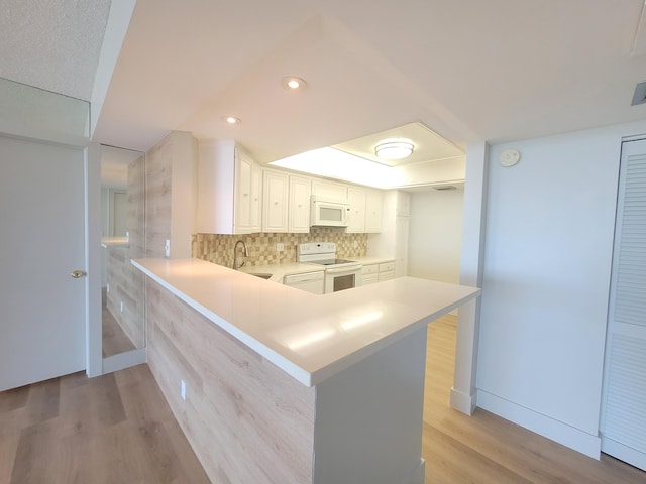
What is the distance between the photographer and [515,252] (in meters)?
2.01

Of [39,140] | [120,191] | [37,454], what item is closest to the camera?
[37,454]

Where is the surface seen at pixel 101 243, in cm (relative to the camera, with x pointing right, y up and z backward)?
(-208, -1, -244)

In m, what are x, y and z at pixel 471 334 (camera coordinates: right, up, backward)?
(1.22, -0.75, -2.12)

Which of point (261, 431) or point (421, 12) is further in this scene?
point (261, 431)

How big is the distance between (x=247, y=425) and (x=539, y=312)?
6.88ft

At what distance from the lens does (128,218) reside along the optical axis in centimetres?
271

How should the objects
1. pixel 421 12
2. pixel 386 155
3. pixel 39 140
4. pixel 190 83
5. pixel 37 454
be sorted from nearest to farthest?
1. pixel 421 12
2. pixel 190 83
3. pixel 37 454
4. pixel 39 140
5. pixel 386 155

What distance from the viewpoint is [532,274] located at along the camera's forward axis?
194 centimetres

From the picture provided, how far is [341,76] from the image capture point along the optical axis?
4.18ft

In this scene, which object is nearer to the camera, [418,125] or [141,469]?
[141,469]

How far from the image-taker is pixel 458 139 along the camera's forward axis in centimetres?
208

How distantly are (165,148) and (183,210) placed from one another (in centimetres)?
56

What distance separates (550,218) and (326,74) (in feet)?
6.03

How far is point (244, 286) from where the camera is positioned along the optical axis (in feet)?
4.77

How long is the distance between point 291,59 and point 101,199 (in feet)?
7.64

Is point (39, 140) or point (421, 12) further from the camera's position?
point (39, 140)

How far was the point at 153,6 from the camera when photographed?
2.77 ft

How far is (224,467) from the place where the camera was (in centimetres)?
132

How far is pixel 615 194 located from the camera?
165cm

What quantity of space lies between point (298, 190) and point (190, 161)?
5.41ft

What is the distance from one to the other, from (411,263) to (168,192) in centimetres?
440

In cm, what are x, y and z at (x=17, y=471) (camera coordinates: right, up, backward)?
(-172, -129, -146)
